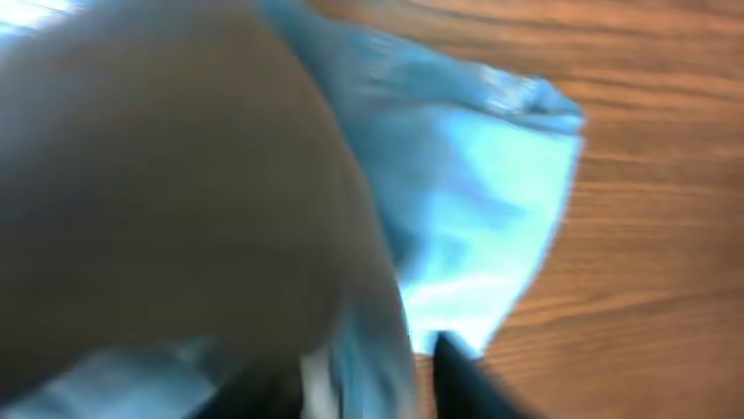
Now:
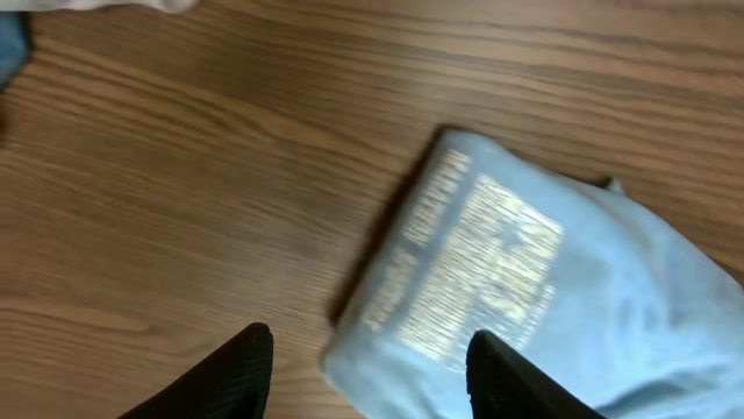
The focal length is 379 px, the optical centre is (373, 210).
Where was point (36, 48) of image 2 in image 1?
out of view
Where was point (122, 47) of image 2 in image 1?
out of view
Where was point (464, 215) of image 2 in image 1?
out of view
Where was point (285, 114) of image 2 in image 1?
out of view
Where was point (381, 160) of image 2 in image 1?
out of view
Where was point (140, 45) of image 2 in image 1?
out of view
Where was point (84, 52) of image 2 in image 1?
out of view
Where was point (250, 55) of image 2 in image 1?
out of view
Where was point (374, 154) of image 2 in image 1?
out of view
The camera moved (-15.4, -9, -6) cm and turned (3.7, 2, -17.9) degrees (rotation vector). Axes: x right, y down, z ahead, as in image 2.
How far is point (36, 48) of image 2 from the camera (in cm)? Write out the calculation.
Match in image 1: out of view, so can't triangulate
Estimated depth: about 18.2 cm
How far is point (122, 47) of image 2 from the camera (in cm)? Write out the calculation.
Match in image 1: out of view, so can't triangulate
Estimated depth: about 18.2 cm
